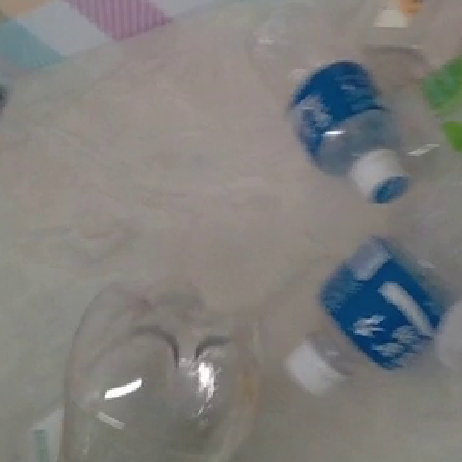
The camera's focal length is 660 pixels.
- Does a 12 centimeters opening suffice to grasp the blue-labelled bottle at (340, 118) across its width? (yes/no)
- yes
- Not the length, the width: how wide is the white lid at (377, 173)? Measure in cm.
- About 2.8 centimeters across.
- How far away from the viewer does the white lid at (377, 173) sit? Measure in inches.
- Approximately 15.8 inches.
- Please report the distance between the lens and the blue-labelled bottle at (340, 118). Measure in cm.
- It's roughly 40.9 centimeters from the lens.
